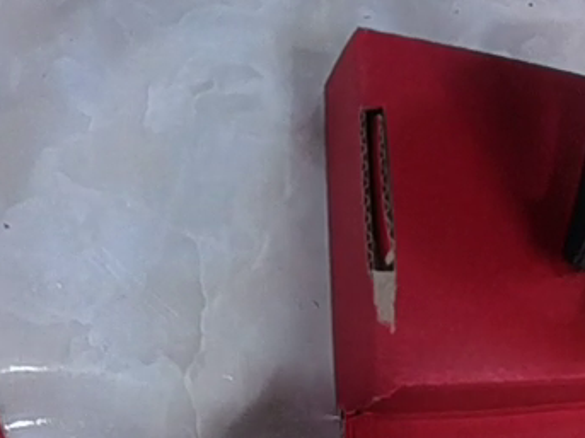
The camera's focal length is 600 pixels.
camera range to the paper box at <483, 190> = 11.6 centimeters
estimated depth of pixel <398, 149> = 11.6 centimeters
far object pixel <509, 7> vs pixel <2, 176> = pixel <509, 7>
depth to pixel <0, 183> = 12.2 centimeters
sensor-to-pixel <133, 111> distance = 13.6 centimeters
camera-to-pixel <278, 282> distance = 12.7 centimeters
